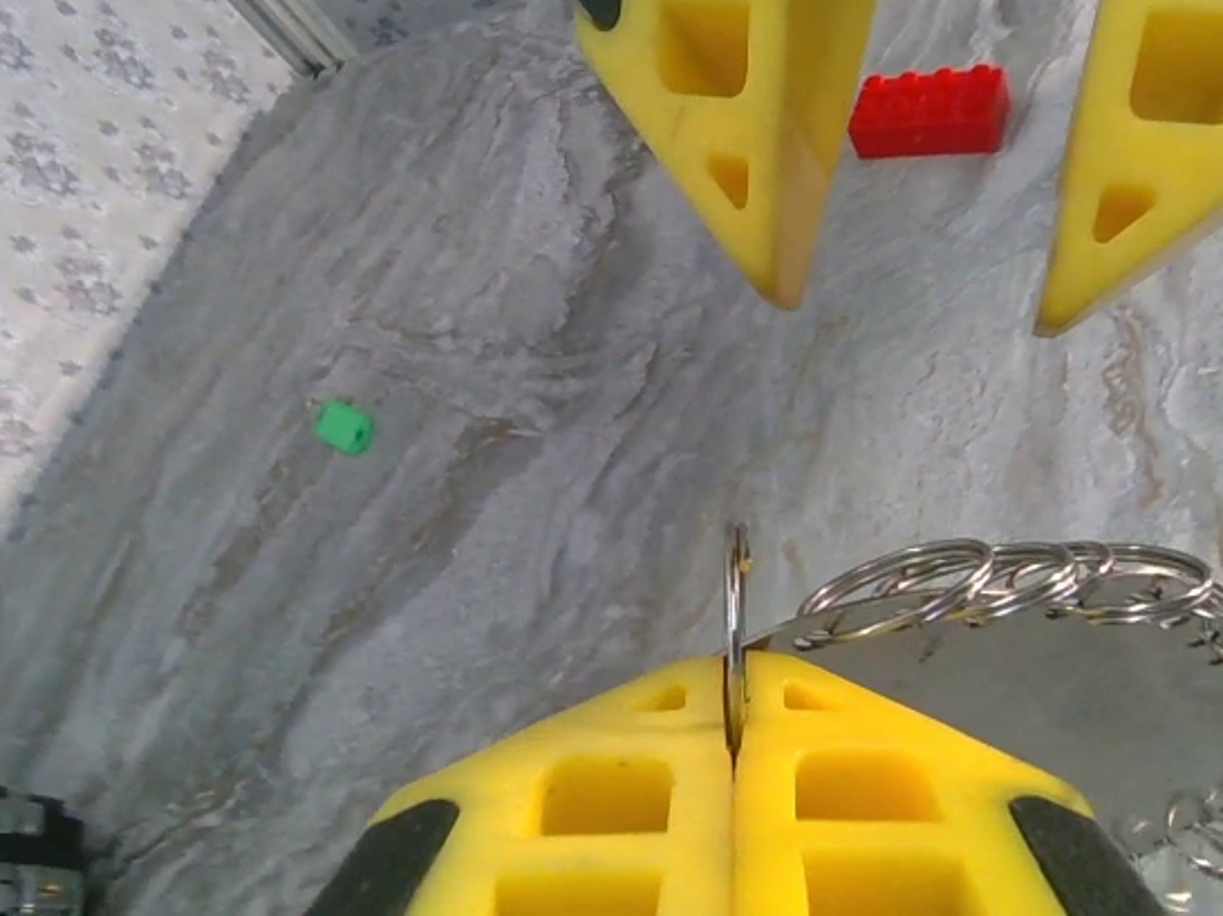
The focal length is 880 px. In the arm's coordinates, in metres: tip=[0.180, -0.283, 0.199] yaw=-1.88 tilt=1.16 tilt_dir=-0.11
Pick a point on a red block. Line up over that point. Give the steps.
Red block: at (930, 110)
Where the gripper would land: below the picture
Gap right in the picture ≈ 0.025 m
Gap up in the picture ≈ 0.292 m
Picture right, in the arm's axes = (cos(yaw), sin(yaw)) = (cos(-1.88), sin(-1.88)) = (-0.304, -0.953)
Picture up, in the arm's axes = (-sin(yaw), cos(yaw)) = (0.953, -0.304)
Move = gap right × picture right + gap up × picture up = 0.025 × (-0.304, -0.953) + 0.292 × (0.953, -0.304) = (0.271, -0.113) m
Target = tip + move = (0.180, -0.283) + (0.271, -0.113) = (0.451, -0.396) m
Length of the move = √(0.271² + (-0.113)²) = 0.294 m
Lined up before moving (within 0.02 m)? 0.294 ≥ 0.02, so no
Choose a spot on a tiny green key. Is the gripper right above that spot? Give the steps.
Tiny green key: at (343, 428)
Where the gripper would land: below the picture
Gap right in the picture ≈ -0.290 m
Gap up in the picture ≈ 0.228 m
Picture right, in the arm's axes = (cos(yaw), sin(yaw)) = (cos(-1.88), sin(-1.88)) = (-0.304, -0.953)
Picture up, in the arm's axes = (-sin(yaw), cos(yaw)) = (0.953, -0.304)
Move = gap right × picture right + gap up × picture up = -0.290 × (-0.304, -0.953) + 0.228 × (0.953, -0.304) = (0.305, 0.207) m
Target = tip + move = (0.180, -0.283) + (0.305, 0.207) = (0.485, -0.076) m
Length of the move = √(0.305² + 0.207²) = 0.369 m
Lined up (within 0.02 m)? 0.369 ≥ 0.02, so no
